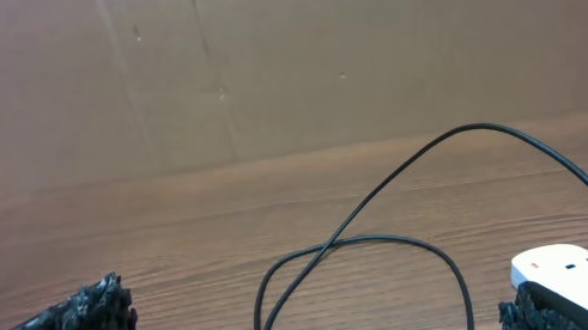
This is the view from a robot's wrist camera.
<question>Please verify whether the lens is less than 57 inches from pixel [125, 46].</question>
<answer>yes</answer>
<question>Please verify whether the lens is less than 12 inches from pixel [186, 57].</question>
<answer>no</answer>
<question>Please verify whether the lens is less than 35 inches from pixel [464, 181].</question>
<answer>yes</answer>
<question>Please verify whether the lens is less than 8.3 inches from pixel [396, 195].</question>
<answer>no</answer>
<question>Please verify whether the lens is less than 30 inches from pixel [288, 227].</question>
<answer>yes</answer>
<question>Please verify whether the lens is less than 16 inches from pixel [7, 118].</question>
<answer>no</answer>
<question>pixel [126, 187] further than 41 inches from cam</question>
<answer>no</answer>
